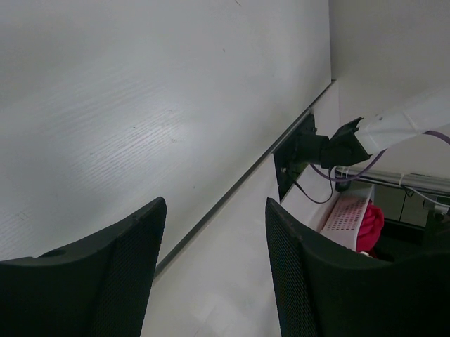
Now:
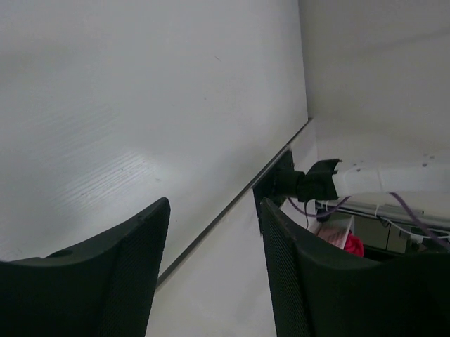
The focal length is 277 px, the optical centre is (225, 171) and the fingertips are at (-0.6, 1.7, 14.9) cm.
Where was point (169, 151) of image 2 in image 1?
[186, 108]
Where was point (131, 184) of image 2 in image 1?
[144, 145]
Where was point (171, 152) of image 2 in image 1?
[188, 109]
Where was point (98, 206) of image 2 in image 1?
[111, 169]
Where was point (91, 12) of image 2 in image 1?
out of view
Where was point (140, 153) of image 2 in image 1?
[155, 109]
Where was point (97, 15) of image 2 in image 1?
out of view
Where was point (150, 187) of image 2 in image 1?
[165, 147]
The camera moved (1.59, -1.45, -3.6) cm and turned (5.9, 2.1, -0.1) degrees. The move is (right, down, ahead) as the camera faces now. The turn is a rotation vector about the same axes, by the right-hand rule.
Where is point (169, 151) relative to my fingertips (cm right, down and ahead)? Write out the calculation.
In image 1: (186, 108)
Lens distortion: small
Without the rotation = (186, 108) rotated by (-5.9, -2.1, 0.1) degrees = (176, 137)
Parallax in y = 137 − 151 = -14 px
Pixels from centre = 137 − 171 = -34 px
Depth = (focal length × move down − pixels from centre × move ahead) / parallax = (277 × (-1.45) − (-34) × (-3.6)) / (-14) = (-401.65 − 122.4) / (-14) = -524.05 / (-14) = 37.4 cm
Right of the camera = (x − centre x) × depth / focal length = (169 − 225) × 37.4 / 277 = -7.6 cm
Down from the camera = (y − centre y) × depth / focal length = (151 − 171) × 37.4 / 277 = -2.7 cm
From the fingertips = (right, down, depth) − fingertips = (-7.6, -2.7, 37.4) − (-0.6, 1.7, 14.9) = (-7.0, -4.4, 22.5) cm
Between the fingers? no
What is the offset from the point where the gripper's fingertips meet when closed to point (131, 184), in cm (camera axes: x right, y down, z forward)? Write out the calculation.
In image 1: (144, 145)
Lens distortion: small, but there's too little parallax to triangulate reliably
Depth ≈ 32.9 cm
Right of the camera ≈ -11.2 cm
Down from the camera ≈ 1.7 cm
From the fingertips = (right, down, depth) − fingertips = (-11.2, 1.7, 32.9) − (-0.6, 1.7, 14.9) = (-10.6, 0.0, 18.0) cm
Between the fingers? no
